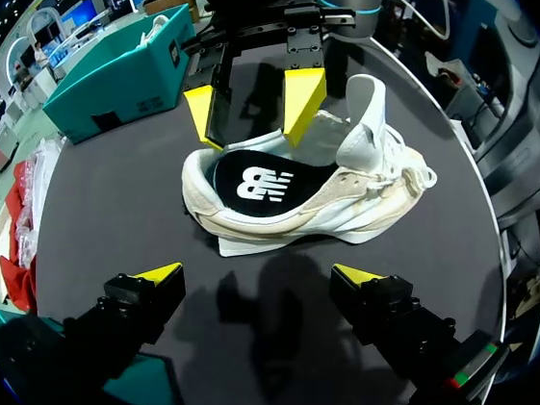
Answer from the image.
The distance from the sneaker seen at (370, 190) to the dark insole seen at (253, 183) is 3.9 inches.
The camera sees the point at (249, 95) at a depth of 12.8 inches.
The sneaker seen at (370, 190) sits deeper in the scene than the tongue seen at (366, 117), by 2.1 inches.
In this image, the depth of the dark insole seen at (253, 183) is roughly 6.7 inches.
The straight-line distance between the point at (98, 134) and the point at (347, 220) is 19.2 inches.
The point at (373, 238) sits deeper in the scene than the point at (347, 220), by 2.1 inches.
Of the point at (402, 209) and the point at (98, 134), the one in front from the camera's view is the point at (402, 209).
